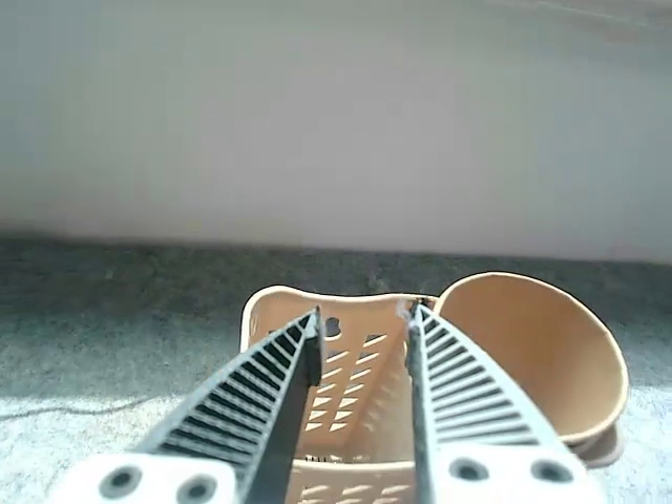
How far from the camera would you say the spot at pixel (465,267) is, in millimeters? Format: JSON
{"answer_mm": 477}
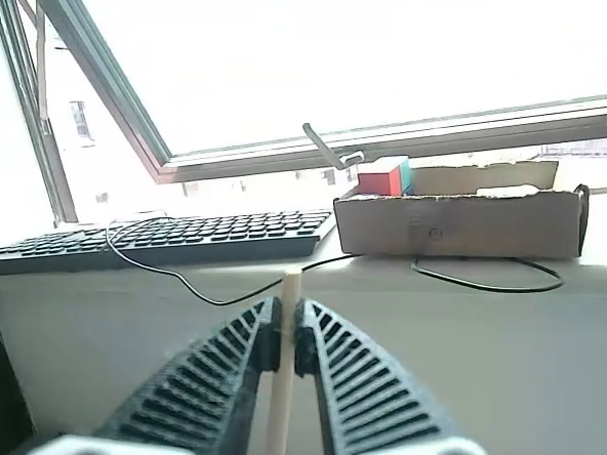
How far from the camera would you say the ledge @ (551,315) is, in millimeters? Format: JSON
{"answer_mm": 361}
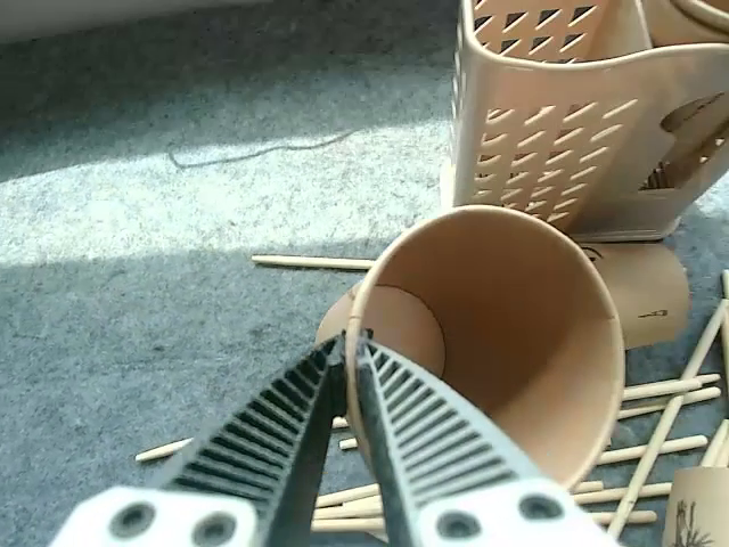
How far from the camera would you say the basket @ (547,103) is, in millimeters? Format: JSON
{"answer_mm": 200}
